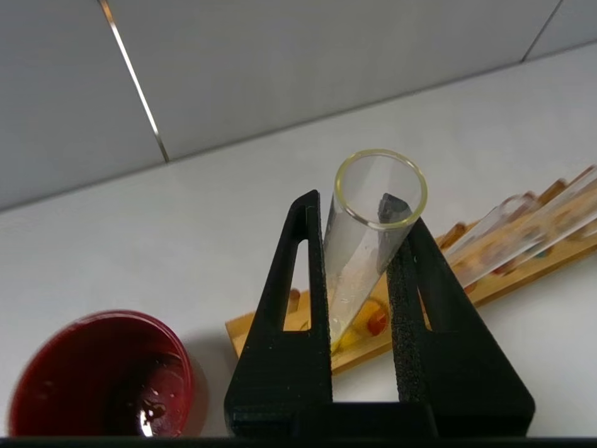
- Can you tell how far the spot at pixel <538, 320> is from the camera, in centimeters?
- Approximately 31.2 cm
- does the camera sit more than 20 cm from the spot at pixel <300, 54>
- Yes
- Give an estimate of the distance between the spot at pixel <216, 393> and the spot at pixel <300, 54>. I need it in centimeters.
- Approximately 25.9 cm
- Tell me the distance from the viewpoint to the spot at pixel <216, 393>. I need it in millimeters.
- Approximately 281 mm
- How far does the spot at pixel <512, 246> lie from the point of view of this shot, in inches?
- Approximately 9.7 in
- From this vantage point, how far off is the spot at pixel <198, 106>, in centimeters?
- Approximately 32.6 cm
